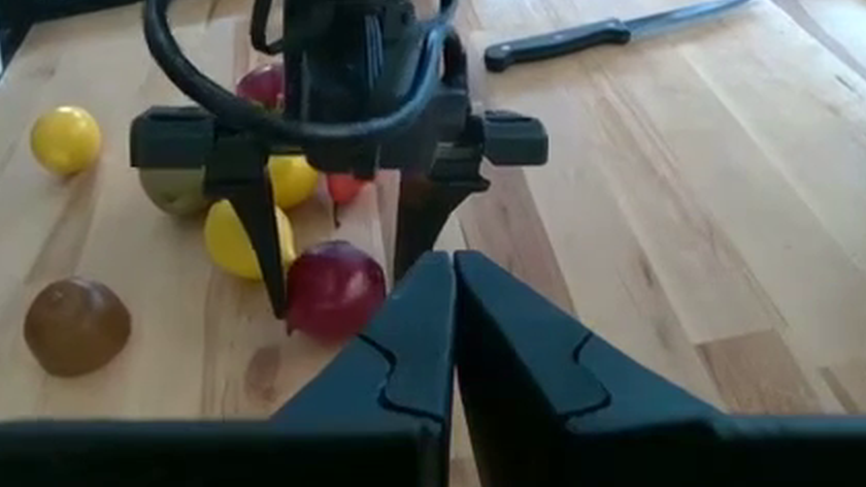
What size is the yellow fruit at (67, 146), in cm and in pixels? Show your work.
True span ≈ 4.3 cm
Edge pixels: (56, 110), (76, 171)
Span in pixels = sqrt((76 - 56)^2 + (171 - 110)^2) = 64 px
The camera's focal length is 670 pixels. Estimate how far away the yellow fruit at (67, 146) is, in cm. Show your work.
Distance = focal length * true span / span in pixels = 670 * 4.3 / 64 = 45.0 cm
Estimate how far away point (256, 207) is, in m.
0.284
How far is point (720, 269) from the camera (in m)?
0.323
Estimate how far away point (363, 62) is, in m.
0.232
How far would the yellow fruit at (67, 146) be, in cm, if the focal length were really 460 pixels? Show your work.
Distance = focal length * true span / span in pixels = 460 * 4.3 / 64 = 30.9 cm
